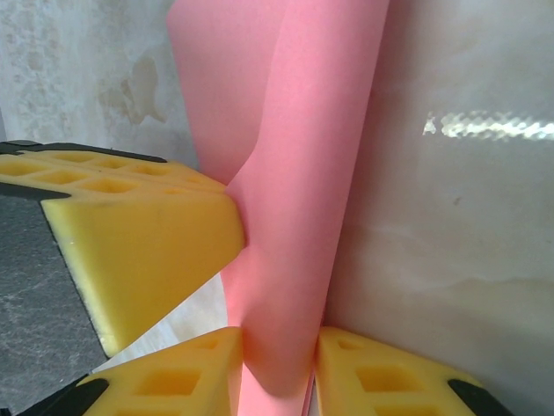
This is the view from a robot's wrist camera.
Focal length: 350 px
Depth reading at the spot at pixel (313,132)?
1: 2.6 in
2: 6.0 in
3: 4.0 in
1
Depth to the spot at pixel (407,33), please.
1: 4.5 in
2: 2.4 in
2
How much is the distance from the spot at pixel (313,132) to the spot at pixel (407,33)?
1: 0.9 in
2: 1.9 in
1
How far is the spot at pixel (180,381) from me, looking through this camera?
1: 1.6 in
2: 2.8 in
2
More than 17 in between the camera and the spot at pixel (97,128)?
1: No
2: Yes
1
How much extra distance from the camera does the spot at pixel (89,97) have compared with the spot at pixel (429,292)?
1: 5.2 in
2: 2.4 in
1
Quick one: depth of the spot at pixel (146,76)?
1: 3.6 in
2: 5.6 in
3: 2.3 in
2
